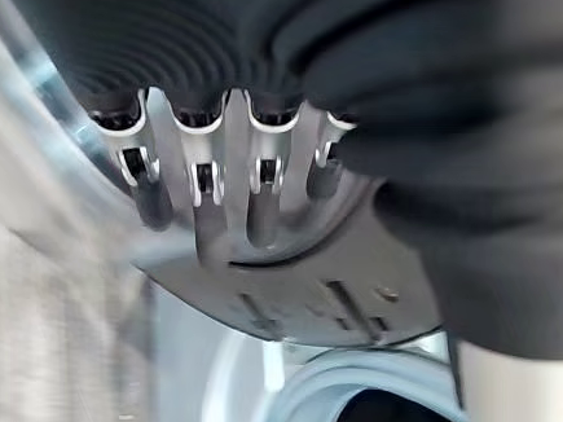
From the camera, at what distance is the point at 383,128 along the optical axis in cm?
7.0

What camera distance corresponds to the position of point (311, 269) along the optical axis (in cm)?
24.0

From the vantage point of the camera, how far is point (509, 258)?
61 mm

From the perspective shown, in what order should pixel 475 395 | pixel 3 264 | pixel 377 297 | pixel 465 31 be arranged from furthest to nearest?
pixel 3 264, pixel 377 297, pixel 475 395, pixel 465 31

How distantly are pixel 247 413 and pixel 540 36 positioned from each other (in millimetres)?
399

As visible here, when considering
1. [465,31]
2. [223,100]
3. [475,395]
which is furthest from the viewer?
[223,100]

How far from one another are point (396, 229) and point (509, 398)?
0.114 feet

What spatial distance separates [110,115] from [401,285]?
6.34 inches

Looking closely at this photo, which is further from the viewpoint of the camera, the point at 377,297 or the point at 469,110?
the point at 377,297

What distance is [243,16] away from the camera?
71 mm

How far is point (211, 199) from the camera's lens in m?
0.163

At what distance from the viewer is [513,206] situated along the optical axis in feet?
0.191

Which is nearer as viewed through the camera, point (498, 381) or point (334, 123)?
point (498, 381)

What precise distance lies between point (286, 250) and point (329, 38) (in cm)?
18.3

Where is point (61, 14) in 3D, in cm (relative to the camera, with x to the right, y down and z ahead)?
(-3.8, -3.4, 7.2)

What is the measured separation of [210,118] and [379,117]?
0.061m

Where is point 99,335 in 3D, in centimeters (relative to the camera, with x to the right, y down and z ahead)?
(-25.9, 17.7, 54.2)

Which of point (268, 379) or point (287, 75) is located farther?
point (268, 379)

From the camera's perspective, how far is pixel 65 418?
49.1cm

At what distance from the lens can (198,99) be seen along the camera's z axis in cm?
9.7

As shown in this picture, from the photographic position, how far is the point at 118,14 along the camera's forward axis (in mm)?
72

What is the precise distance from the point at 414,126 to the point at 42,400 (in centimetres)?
58.9

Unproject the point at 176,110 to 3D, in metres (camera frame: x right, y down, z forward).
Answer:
(-0.027, -0.025, 0.106)
